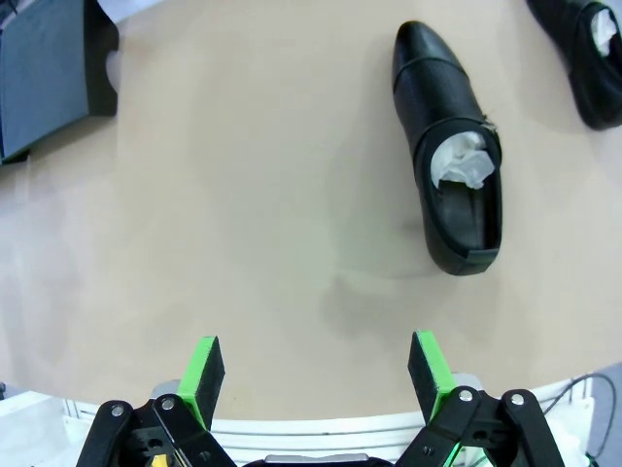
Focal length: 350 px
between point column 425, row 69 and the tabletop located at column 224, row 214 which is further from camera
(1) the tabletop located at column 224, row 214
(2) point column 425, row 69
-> (1) the tabletop located at column 224, row 214
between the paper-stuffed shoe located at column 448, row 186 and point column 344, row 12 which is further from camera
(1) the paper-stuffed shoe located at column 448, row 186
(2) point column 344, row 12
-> (2) point column 344, row 12
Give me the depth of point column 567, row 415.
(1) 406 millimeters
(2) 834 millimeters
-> (1) 406 millimeters
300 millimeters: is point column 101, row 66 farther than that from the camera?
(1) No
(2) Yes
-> (2) Yes
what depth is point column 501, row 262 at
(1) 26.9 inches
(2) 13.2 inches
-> (2) 13.2 inches
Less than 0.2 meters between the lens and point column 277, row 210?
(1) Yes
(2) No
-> (2) No
